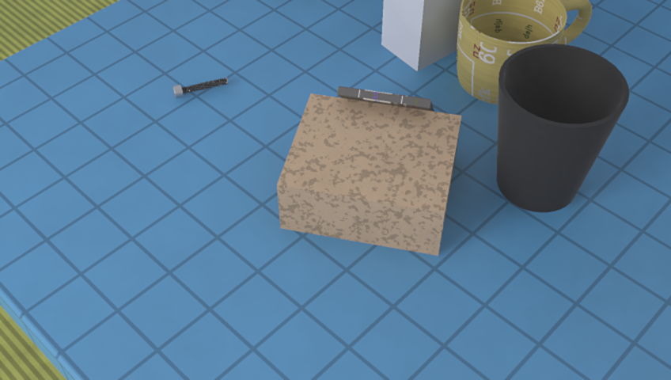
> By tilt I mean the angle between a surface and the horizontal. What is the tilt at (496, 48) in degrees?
90°.
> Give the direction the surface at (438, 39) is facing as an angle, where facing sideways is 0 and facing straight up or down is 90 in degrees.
0°.
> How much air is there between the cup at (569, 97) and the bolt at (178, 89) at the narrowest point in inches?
8.1 in.
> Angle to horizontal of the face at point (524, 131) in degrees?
82°.
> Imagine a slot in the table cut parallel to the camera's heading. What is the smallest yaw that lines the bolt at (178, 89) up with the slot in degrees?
71°.
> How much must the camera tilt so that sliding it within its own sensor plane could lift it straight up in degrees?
48°.
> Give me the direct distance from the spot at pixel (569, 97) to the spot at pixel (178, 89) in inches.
10.8 in.
